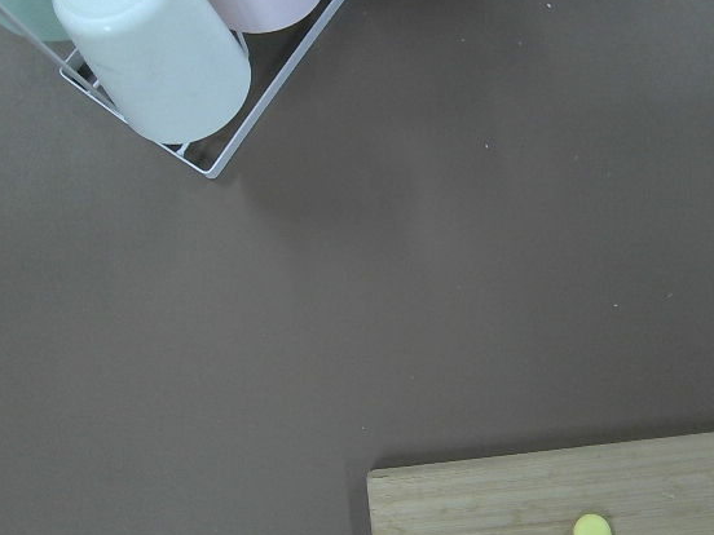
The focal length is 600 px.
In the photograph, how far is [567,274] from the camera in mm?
394

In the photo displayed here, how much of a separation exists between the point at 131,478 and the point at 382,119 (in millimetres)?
289

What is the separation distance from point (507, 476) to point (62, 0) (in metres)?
0.343

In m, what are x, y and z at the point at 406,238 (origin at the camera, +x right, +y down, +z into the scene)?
(0.033, -0.019, 0.401)

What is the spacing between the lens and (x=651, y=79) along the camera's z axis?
40.5 cm

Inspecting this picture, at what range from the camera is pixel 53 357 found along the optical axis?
15.91 inches

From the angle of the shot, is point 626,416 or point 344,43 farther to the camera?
point 344,43

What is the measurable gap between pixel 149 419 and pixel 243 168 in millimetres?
178

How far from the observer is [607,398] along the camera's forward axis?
383 mm

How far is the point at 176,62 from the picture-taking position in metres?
0.279

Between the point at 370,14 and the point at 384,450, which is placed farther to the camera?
the point at 370,14

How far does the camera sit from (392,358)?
0.393m

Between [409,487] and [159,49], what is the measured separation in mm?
282

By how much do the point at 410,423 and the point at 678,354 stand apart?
177 mm

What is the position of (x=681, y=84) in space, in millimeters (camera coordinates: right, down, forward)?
(220, -124, 403)

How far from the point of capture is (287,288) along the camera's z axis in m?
0.401

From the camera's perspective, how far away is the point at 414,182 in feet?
1.329

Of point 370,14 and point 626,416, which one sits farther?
point 370,14

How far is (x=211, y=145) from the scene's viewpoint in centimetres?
41.2

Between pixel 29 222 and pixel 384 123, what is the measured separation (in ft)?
0.833

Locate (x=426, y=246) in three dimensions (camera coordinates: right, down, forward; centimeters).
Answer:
(4.6, -1.4, 40.0)
